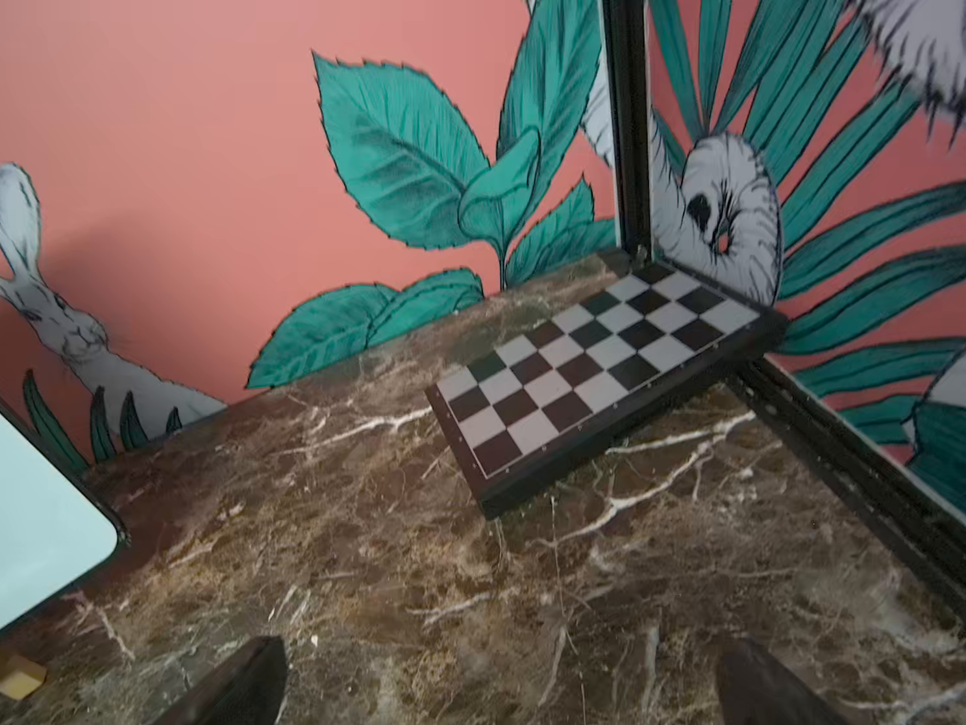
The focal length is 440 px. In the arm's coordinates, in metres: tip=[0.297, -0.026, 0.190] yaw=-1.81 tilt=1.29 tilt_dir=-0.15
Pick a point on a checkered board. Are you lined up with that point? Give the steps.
Checkered board: pixel (596, 364)
Where the gripper would land if lowered vertically: below the picture
Gap right in the picture ≈ 0.039 m
Gap up in the picture ≈ 0.261 m
Picture right, in the arm's axes = (cos(yaw), sin(yaw)) = (cos(-1.81), sin(-1.81)) = (-0.237, -0.972)
Picture up, in the arm's axes = (-sin(yaw), cos(yaw)) = (0.972, -0.237)
Move = gap right × picture right + gap up × picture up = 0.039 × (-0.237, -0.972) + 0.261 × (0.972, -0.237) = (0.244, -0.100) m
New position = tip + move = (0.297, -0.026) + (0.244, -0.100) = (0.541, -0.126) m
Length of the move = √(0.244² + (-0.100)²) = 0.264 m
Lined up (within 0.02 m)? 0.264 ≥ 0.02, so no
